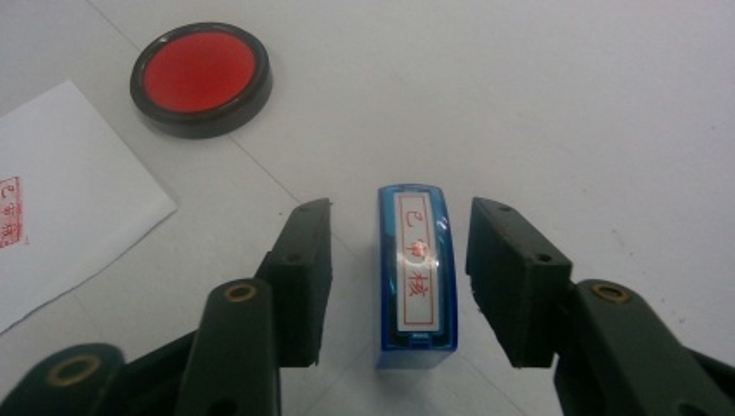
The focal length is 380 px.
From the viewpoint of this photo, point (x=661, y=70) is 20.4 centimeters away.
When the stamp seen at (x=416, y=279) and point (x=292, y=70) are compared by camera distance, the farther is point (x=292, y=70).
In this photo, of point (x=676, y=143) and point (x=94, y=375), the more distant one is point (x=676, y=143).
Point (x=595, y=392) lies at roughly 6.1 centimeters from the camera.
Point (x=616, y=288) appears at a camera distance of 6.9 centimeters.
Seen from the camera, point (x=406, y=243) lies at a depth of 9.9 centimeters.
